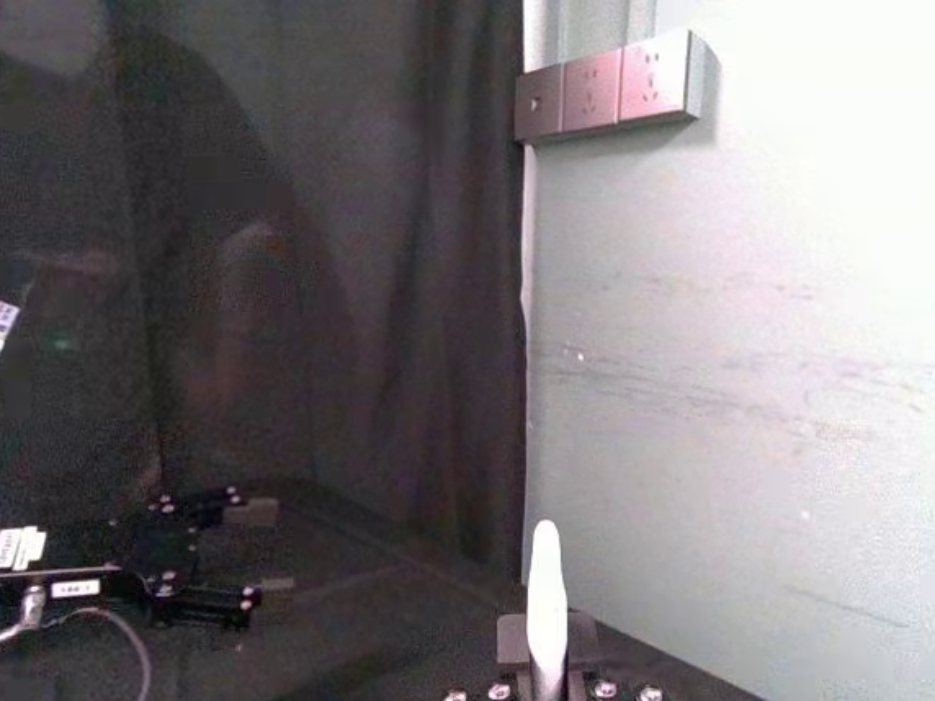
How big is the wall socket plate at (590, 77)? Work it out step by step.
Physical size: about 8.6 cm
Edge pixels: (590, 127), (593, 56)
Size in pixels = sqrt((593 - 590)^2 + (127 - 56)^2) = 71 px
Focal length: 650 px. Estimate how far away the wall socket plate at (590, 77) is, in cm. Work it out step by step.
Depth = focal length * physical size / size in pixels = 650 * 8.6 / 71 = 78.7 cm
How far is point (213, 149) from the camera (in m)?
0.766
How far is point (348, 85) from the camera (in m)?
0.827
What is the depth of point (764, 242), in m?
0.715
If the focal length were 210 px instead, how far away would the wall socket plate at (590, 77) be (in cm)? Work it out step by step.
Depth = focal length * physical size / size in pixels = 210 * 8.6 / 71 = 25.4 cm
